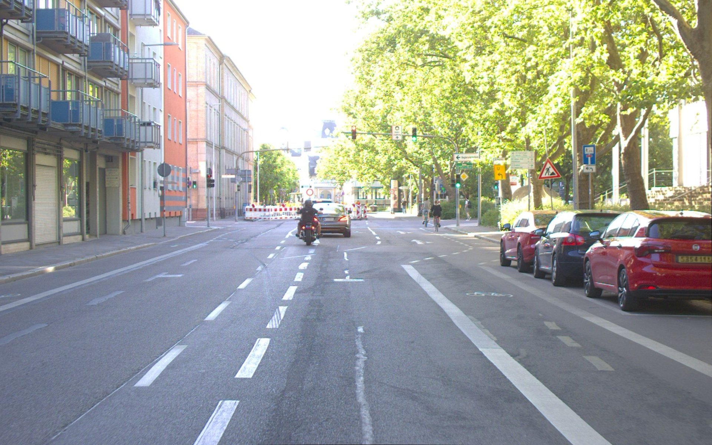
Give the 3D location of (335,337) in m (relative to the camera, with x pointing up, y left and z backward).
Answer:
(-1.38, 0.21, -14.82)

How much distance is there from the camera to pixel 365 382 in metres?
11.0

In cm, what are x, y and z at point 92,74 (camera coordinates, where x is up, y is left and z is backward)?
(514, 941, -4587)

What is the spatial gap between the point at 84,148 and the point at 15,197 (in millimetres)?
6414

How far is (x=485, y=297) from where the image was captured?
21348 millimetres

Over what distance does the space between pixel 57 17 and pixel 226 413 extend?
3145 cm

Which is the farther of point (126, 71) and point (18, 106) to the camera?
point (126, 71)

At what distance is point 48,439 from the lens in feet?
27.1

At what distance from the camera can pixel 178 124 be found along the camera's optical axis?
2695 inches

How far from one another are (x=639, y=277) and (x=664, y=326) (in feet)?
3.27

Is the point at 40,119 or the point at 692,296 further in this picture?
the point at 40,119

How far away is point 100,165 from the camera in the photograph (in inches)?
1930

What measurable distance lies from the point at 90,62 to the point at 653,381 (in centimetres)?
3745

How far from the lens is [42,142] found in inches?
1511

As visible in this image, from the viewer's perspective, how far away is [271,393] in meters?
10.2

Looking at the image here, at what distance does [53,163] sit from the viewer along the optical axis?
40.1 meters

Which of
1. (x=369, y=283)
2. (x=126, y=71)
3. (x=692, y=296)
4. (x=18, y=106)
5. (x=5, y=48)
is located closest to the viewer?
(x=692, y=296)

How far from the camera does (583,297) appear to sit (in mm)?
21283

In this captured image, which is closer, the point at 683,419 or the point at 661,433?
the point at 661,433

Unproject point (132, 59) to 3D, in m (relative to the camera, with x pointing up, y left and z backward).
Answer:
(6.00, 8.43, -48.45)

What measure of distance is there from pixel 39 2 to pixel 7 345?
21.3m

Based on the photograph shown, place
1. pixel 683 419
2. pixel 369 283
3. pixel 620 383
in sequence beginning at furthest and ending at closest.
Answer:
1. pixel 369 283
2. pixel 620 383
3. pixel 683 419

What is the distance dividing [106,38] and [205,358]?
3582cm
